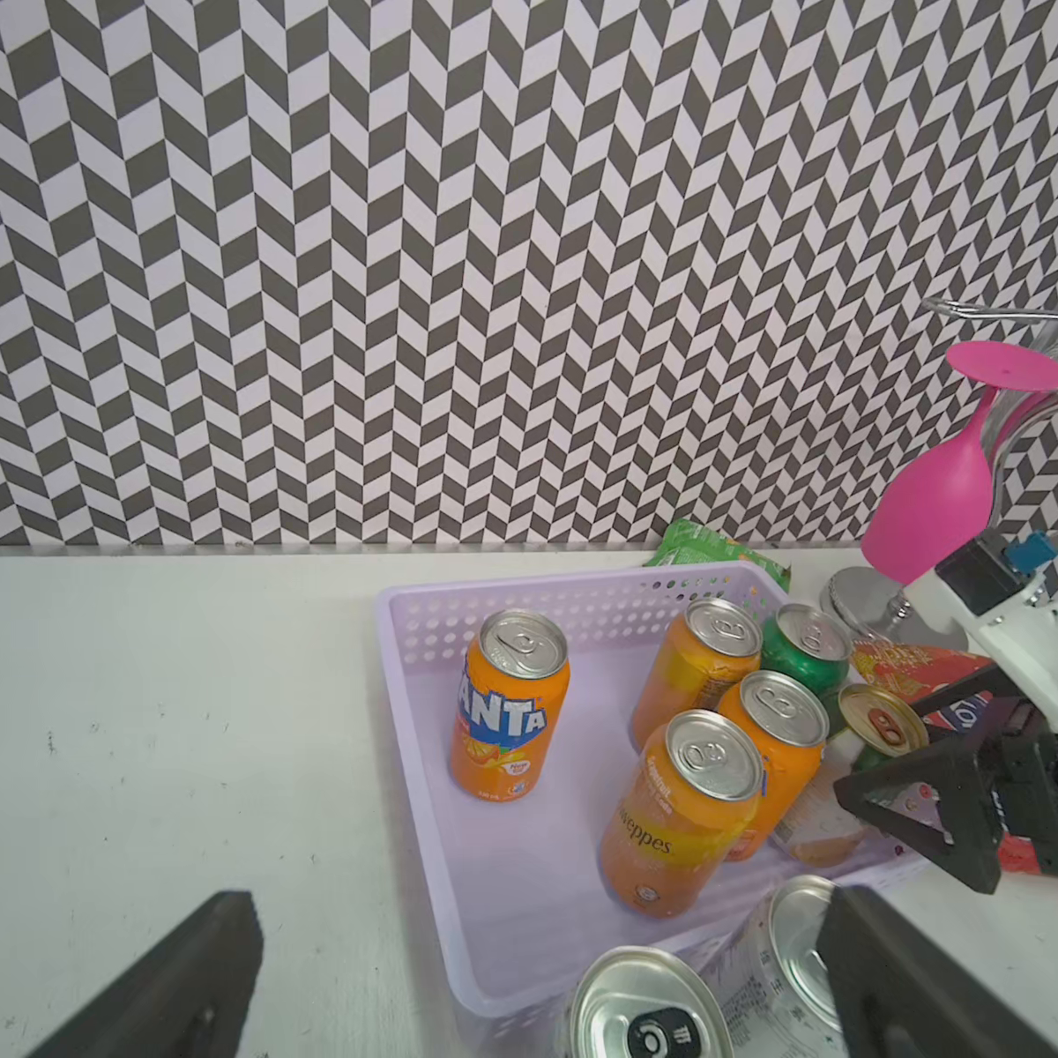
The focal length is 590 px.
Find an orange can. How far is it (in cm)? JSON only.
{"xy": [682, 817], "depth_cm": 31.2}
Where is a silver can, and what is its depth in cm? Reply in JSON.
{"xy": [641, 1008], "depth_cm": 20.6}
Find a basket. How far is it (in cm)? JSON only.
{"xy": [529, 916], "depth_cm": 35.4}
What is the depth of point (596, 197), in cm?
46.6
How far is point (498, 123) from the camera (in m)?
0.422
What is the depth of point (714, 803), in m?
0.308
